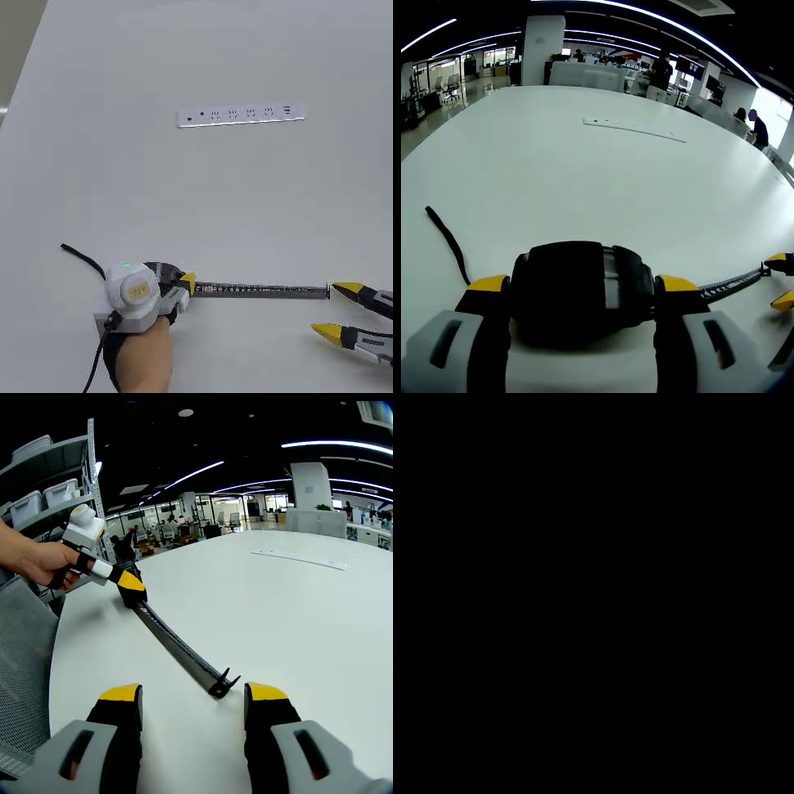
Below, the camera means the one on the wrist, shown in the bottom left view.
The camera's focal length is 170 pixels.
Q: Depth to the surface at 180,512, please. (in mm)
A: 5399 mm
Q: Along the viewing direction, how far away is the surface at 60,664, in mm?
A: 185 mm
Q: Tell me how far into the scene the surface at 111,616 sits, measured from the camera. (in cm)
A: 29.6 cm
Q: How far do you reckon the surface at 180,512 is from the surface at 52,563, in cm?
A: 592.3 cm
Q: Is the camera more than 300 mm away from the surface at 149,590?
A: yes
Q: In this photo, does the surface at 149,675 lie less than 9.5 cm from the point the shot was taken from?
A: no
